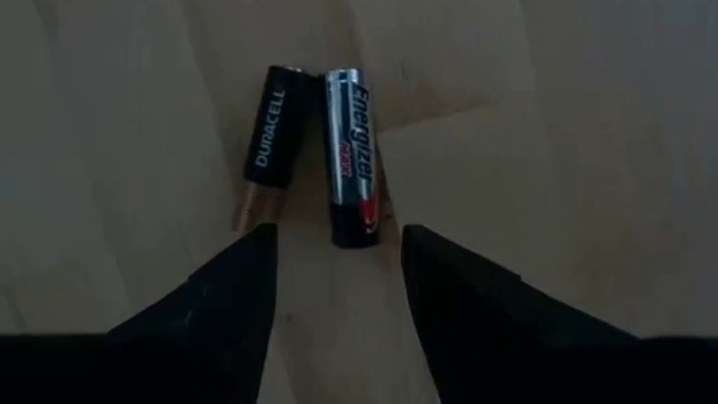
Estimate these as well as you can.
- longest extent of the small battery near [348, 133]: 4.6 cm
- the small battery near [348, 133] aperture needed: 1.2 cm
